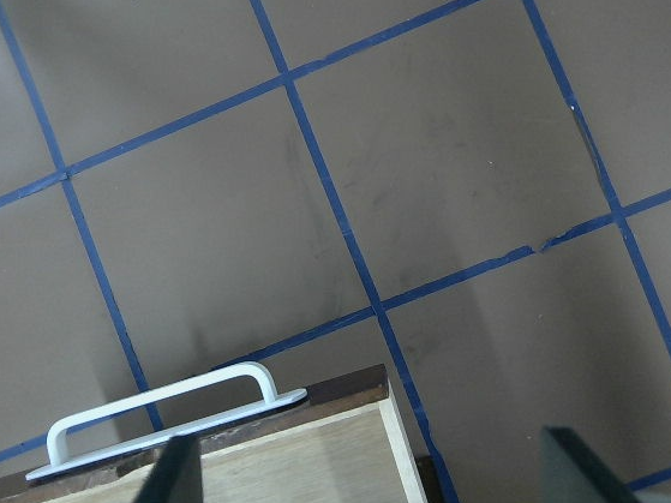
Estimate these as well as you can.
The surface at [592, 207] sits 0.52 meters from the camera.
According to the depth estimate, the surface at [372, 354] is 0.54 meters from the camera.
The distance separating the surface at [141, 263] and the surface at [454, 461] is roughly 0.36 meters.
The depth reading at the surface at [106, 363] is 0.56 meters.
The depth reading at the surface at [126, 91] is 0.55 meters.
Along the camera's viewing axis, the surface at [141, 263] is 0.55 meters out.
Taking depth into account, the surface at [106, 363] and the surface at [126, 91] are 0.27 meters apart.
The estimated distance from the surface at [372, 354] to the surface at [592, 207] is 0.25 meters.
